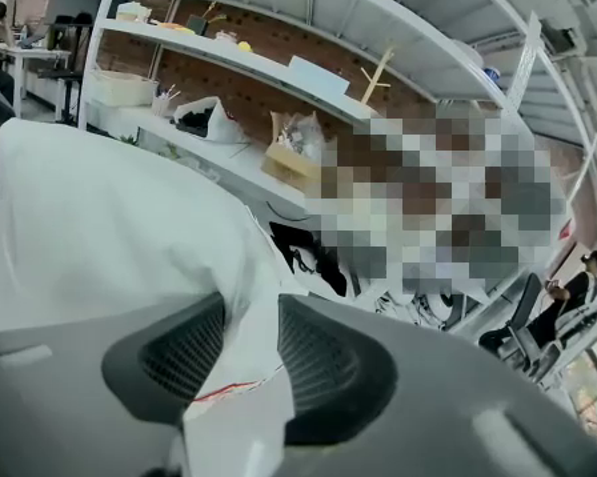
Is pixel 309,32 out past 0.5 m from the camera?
yes
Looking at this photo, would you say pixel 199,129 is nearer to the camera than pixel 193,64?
yes
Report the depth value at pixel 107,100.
Looks like 0.501 m.
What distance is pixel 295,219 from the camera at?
It's about 1.501 m away.
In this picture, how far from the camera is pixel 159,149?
0.934 m, roughly.
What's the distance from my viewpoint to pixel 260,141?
I'd say 1.199 m.
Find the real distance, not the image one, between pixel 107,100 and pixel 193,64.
roughly 0.749 m
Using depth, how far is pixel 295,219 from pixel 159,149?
1.054 m or so.
